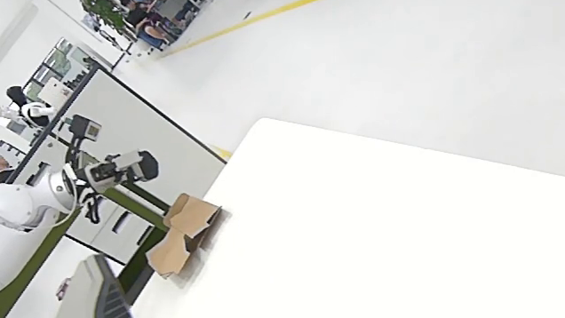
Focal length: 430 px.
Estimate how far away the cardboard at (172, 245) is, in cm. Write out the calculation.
Actual span ≈ 14.4 cm
Edge pixels: (156, 271), (200, 200)
Span in the image = √((200 − 156)² + (271 − 200)²) = 84 px
Depth = focal length × actual span / span in the image = 430 × 14.4 / 84 = 73.7 cm
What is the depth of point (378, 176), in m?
0.493
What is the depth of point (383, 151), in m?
0.513
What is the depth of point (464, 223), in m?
0.375
